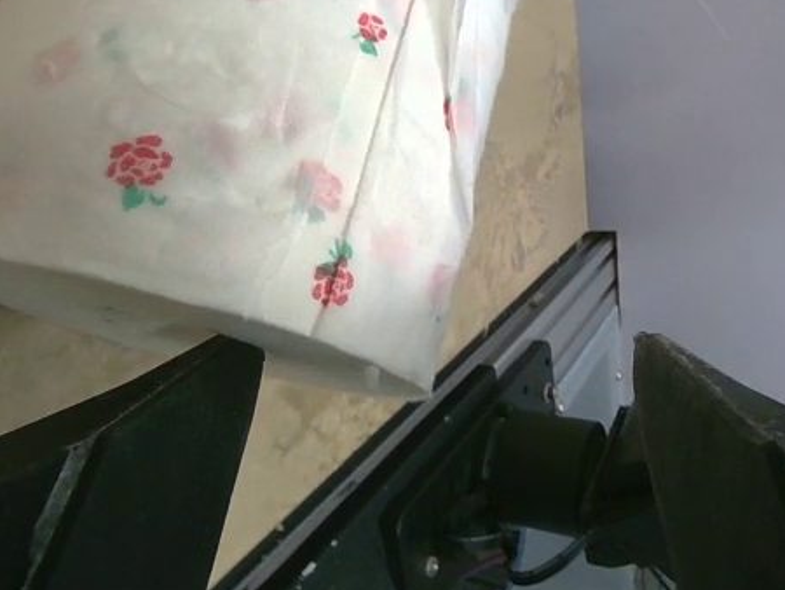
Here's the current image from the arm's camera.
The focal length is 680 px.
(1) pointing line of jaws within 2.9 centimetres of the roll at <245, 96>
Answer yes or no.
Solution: no
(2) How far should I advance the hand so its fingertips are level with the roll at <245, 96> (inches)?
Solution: about 0.5 inches
